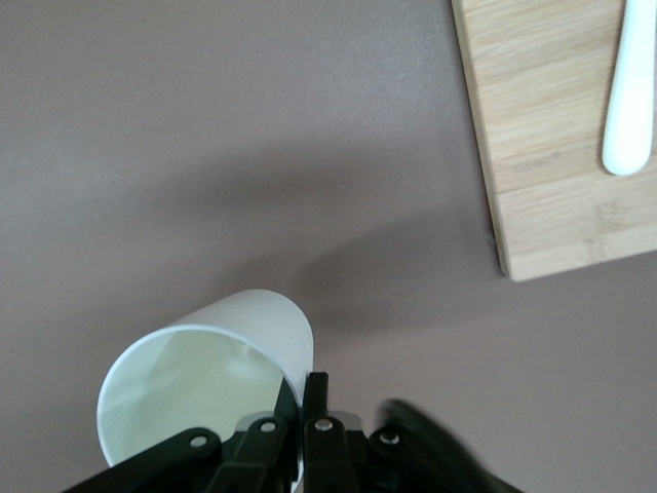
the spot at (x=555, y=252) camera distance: 22.4 centimeters
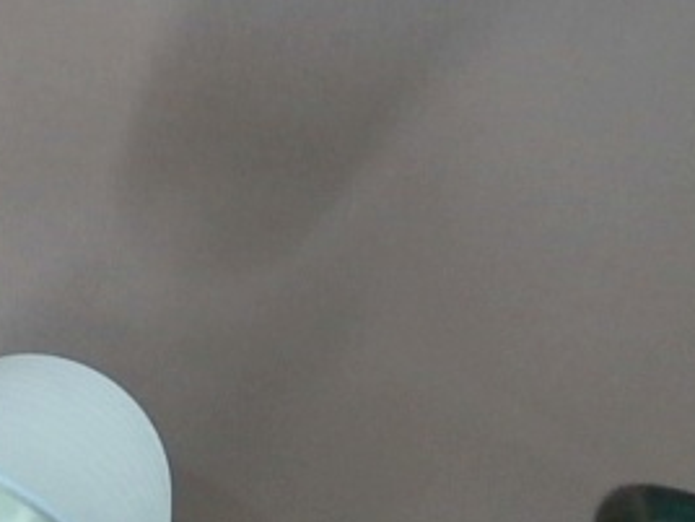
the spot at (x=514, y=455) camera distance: 32.0 centimeters
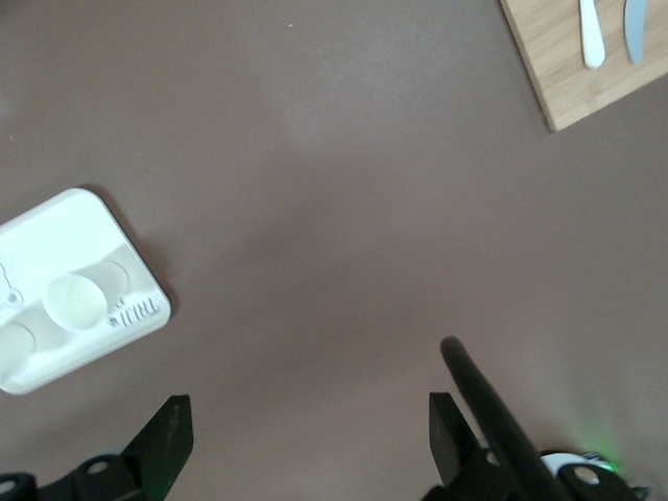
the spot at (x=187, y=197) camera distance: 53.8 centimeters
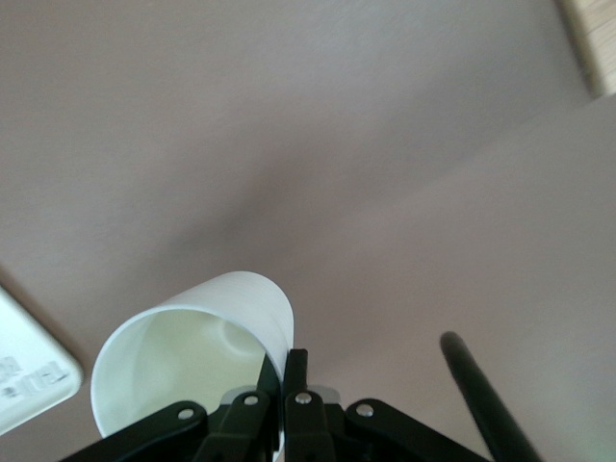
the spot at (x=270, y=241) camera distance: 35.7 centimeters
